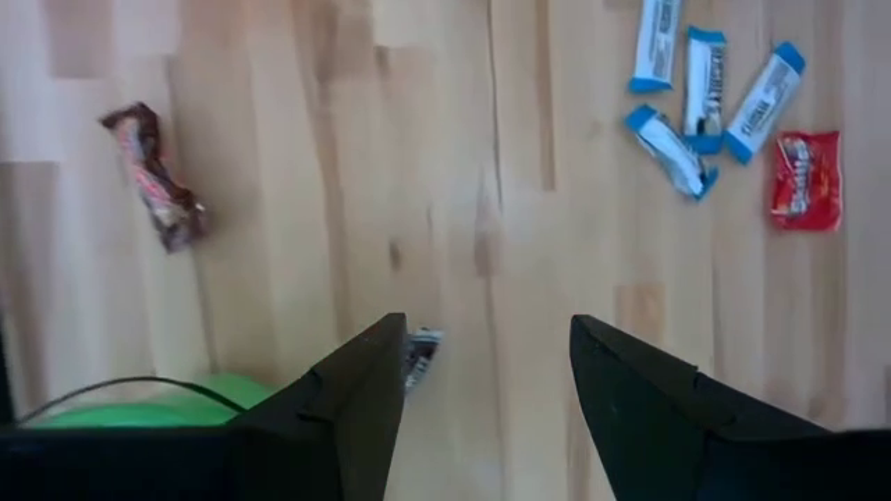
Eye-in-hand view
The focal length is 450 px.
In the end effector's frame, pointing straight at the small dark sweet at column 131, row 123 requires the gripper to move up.
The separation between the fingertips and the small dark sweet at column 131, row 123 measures 11.8 inches.
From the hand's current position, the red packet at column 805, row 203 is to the right.
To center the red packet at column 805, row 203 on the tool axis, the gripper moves 10.8 inches to the right and 1.1 inches down.
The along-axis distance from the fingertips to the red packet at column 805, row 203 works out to 10.1 inches.
